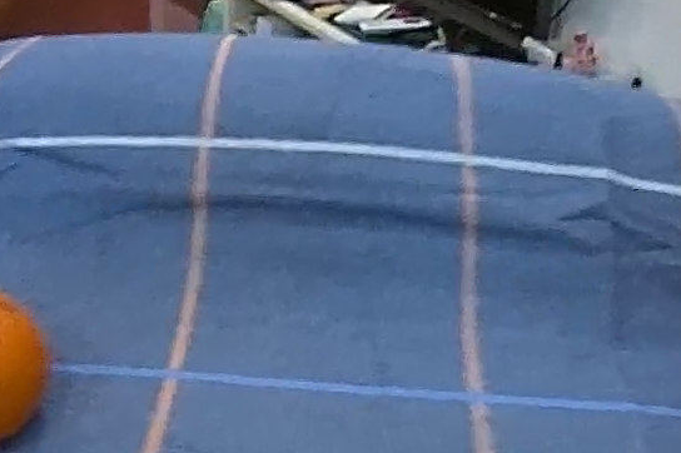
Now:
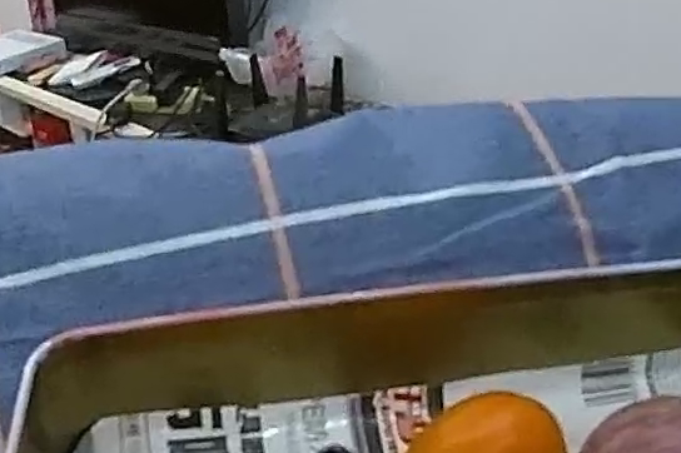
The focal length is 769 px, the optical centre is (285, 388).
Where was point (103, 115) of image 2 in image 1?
hidden
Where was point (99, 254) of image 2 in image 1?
out of view
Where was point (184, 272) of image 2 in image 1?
out of view
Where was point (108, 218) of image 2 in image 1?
out of view
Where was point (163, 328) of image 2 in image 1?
out of view
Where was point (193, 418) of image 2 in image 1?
out of view
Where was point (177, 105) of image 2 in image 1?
hidden
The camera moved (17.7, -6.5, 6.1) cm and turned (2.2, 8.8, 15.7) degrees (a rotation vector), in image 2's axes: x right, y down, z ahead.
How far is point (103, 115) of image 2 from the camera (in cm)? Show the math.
In image 1: hidden, so can't triangulate
Depth by eye ≈ 136.7 cm
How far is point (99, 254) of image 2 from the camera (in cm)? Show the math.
In image 1: out of view, so can't triangulate
Depth by eye ≈ 20.7 cm
